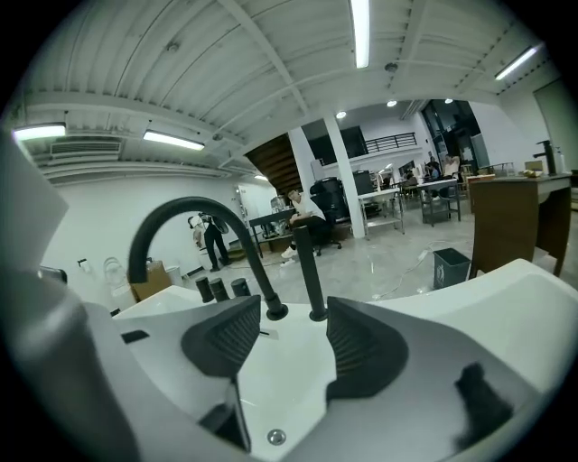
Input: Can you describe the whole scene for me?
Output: A gripper with dark ribbed fingers is held over a white basin in a large, bright indoor space. Beyond it, one person is sitting and another is standing near a white wall, with desks and tables further back. Long lights hang from a white ribbed ceiling, and there is an upper level with a railing in the background.
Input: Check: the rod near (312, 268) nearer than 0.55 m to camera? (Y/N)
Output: Y
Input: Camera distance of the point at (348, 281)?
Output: 1.35 m, roughly.
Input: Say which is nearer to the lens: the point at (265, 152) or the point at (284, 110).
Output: Pretty sure it's the point at (284, 110).
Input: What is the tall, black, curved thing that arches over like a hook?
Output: A faucet
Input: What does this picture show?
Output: It shows a wide-angle view of a gripper above a white sink, with a workshop-like room and a few people in the background.
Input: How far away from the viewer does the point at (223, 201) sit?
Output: It's roughly 4.30 m from the lens.
